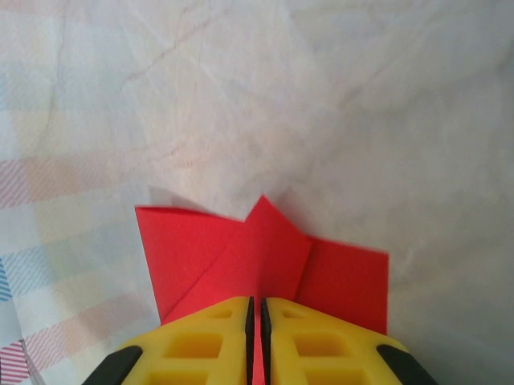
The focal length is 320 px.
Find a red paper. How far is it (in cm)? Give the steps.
Pixel: (343, 285)
Endpoints: (304, 271), (386, 294)
Apparent span = sqrt((386 - 304)^2 + (294 - 271)^2) = 85 px
Actual span: about 2.0 cm
Depth = focal length * actual span / apparent span = 320 * 2.0 / 85 = 7.5 cm
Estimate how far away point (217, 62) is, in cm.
8.6
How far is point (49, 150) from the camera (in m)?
0.211
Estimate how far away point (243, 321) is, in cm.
7.3
